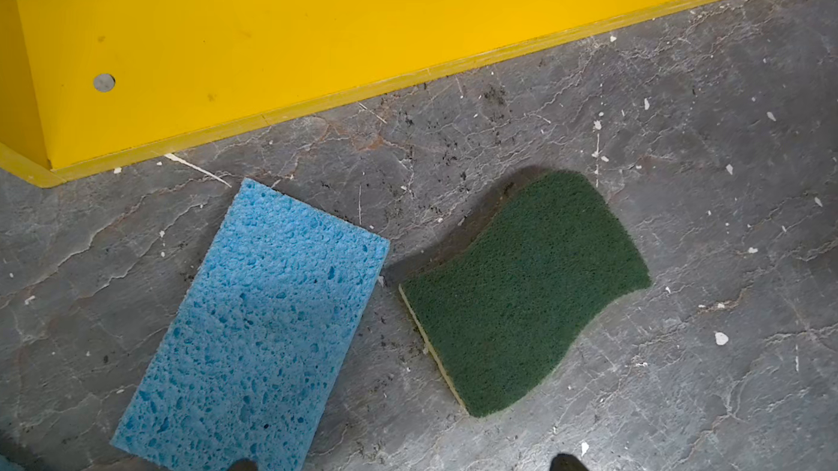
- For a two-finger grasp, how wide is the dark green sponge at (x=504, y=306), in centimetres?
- It measures about 6.4 cm.
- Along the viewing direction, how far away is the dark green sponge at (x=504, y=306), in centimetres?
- Somewhere near 18.5 cm.
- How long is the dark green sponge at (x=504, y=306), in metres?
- Around 0.112 m long.
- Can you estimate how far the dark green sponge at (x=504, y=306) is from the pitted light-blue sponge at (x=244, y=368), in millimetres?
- Estimated: 119 mm.
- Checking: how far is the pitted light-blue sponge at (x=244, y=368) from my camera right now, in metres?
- I'd estimate 0.176 m.
